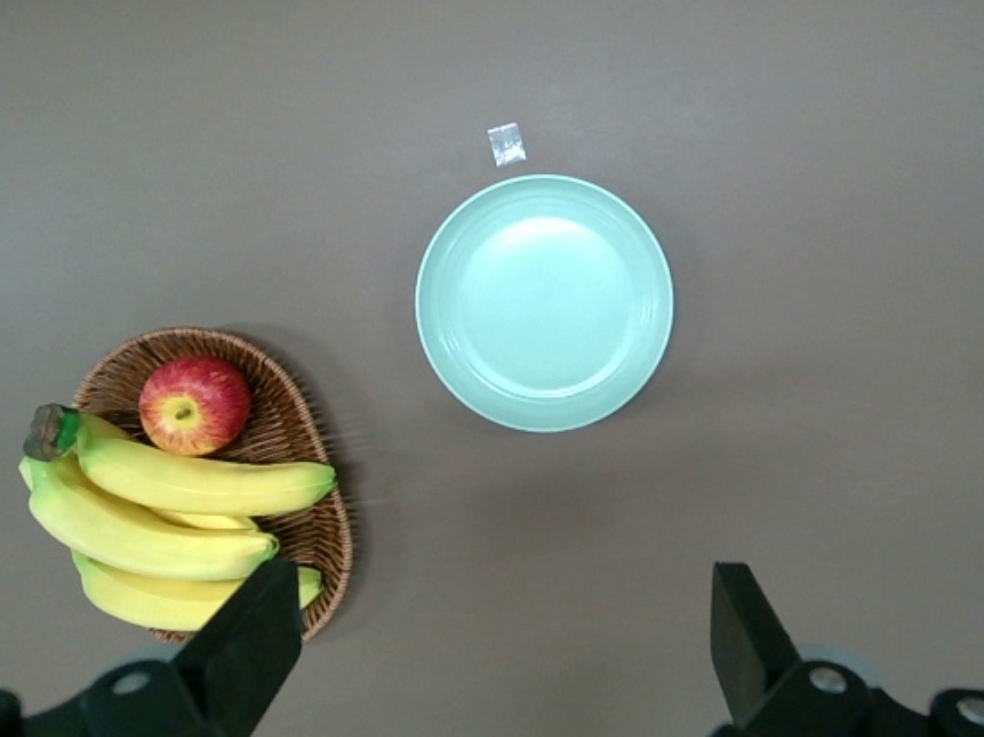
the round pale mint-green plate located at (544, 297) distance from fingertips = 0.390 meters
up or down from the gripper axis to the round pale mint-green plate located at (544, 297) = up
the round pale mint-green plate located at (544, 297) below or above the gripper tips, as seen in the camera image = above
